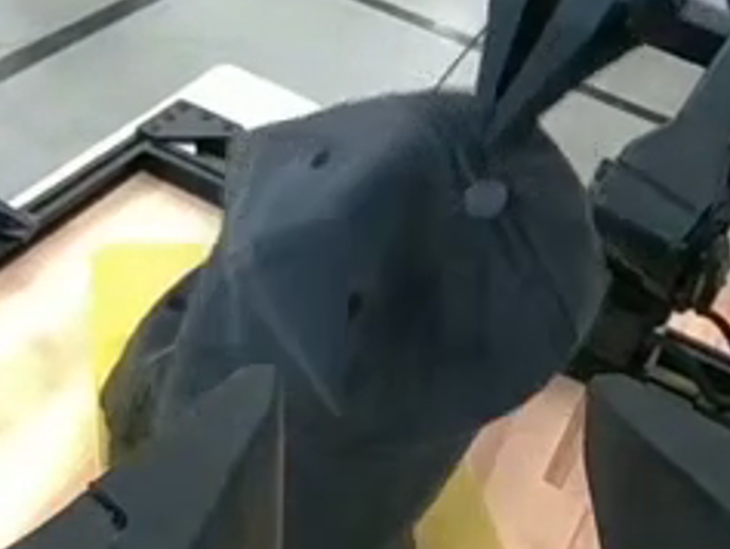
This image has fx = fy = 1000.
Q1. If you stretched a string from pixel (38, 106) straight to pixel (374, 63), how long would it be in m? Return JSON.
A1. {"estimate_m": 0.96}

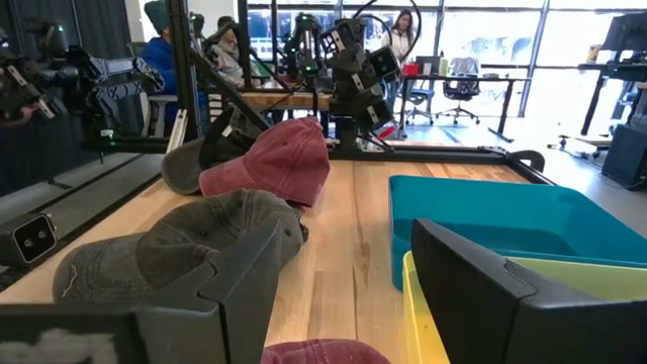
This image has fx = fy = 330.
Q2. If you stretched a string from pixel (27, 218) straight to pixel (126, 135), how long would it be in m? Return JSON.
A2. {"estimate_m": 0.53}

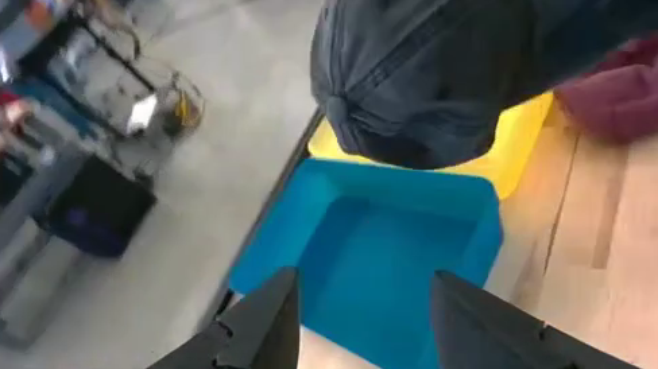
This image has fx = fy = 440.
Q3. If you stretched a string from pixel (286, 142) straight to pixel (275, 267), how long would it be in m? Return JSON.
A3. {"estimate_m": 1.98}

